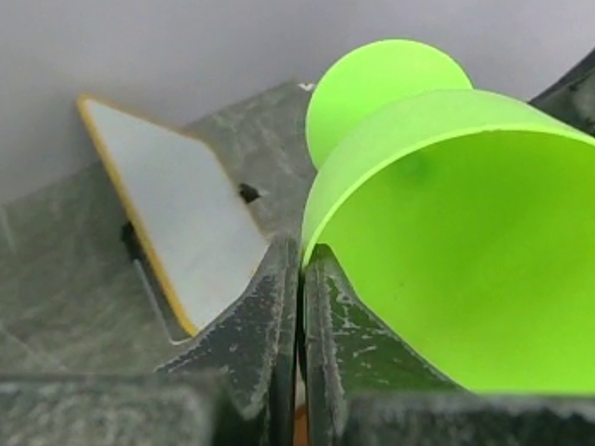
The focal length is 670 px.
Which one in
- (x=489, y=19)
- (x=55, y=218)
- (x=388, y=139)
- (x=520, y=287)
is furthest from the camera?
(x=489, y=19)

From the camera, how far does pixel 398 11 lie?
89.7 centimetres

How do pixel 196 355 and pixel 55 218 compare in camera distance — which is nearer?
pixel 196 355

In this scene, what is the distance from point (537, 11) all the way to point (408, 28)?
18.5 centimetres

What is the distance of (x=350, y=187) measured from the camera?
13.0 cm

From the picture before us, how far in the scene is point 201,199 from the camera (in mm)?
720

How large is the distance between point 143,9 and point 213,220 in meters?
0.226

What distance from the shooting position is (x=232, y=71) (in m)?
0.865

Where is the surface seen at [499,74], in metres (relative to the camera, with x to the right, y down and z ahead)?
(0.259, -0.189, 0.840)

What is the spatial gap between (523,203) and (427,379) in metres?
0.120

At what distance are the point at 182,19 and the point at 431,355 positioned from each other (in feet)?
1.995

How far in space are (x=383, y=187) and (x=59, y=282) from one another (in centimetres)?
56.0

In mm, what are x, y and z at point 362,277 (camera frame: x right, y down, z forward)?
(19, 15, 195)

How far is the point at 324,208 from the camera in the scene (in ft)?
0.441

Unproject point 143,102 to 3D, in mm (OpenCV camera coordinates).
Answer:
(-179, -141, 774)

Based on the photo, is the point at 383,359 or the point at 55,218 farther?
the point at 55,218

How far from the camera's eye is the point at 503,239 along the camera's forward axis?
0.629 feet

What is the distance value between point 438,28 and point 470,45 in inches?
2.02

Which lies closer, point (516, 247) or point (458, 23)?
point (516, 247)

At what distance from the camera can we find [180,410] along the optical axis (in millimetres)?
36

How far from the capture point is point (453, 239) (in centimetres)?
20.2

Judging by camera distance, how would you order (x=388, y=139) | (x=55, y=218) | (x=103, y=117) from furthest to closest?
1. (x=55, y=218)
2. (x=103, y=117)
3. (x=388, y=139)

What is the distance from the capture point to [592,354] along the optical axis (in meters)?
0.160
